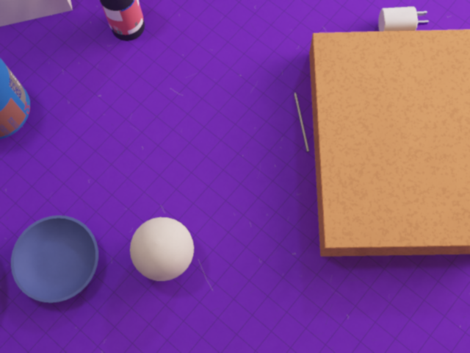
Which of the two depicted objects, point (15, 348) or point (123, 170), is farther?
point (123, 170)

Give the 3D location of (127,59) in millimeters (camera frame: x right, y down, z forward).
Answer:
(-133, -145, 762)

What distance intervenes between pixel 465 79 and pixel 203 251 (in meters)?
0.35

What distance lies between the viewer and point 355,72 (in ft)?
2.29

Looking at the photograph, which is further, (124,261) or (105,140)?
(105,140)

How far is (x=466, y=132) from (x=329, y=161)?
0.505 feet

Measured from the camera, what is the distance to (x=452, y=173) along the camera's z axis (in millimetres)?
657

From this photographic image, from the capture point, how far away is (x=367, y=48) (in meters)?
0.71

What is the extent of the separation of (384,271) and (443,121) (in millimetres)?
176

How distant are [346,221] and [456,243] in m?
0.11

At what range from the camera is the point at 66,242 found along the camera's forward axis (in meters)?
0.69

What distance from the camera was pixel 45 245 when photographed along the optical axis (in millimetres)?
686

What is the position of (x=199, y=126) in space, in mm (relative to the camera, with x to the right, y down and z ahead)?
(-42, -59, 731)

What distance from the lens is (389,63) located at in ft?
2.30

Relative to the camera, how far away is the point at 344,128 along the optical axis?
67.7 cm

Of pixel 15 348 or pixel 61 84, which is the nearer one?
pixel 15 348

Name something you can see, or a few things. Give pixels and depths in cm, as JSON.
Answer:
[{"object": "plug", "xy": [399, 19], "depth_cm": 73.4}, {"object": "ball", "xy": [161, 248], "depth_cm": 61.9}]

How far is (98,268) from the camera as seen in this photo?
0.68 m
